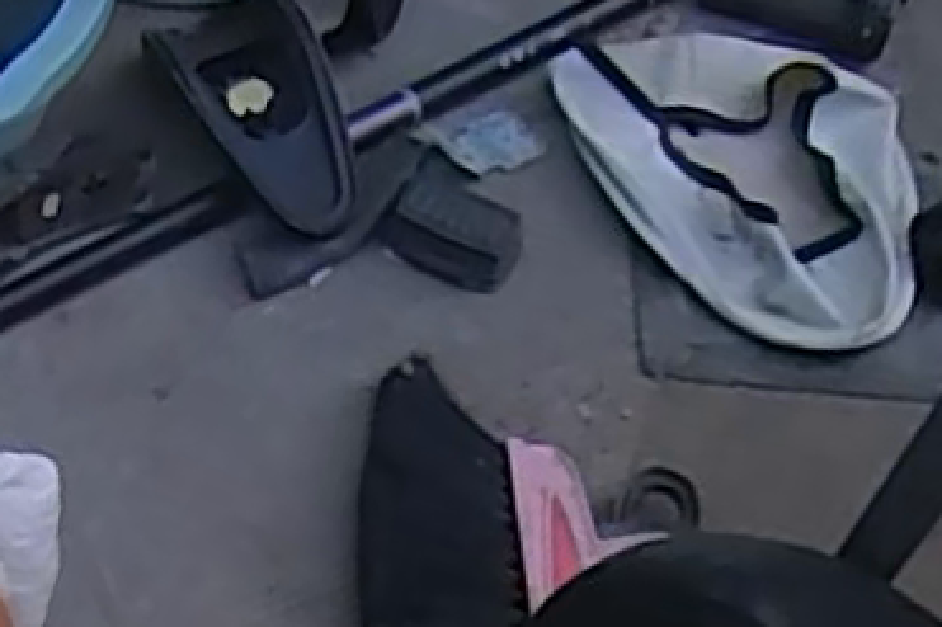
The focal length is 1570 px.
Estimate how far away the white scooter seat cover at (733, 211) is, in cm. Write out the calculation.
Edges: (582, 163), (913, 165)
Actual span ~ 23.7 cm
Span in the image = sqrt((913 - 582)**2 + (165 - 163)**2) = 331 px
Depth = focal length * actual span / span in the image = 1570 * 23.7 / 331 = 112.4 cm
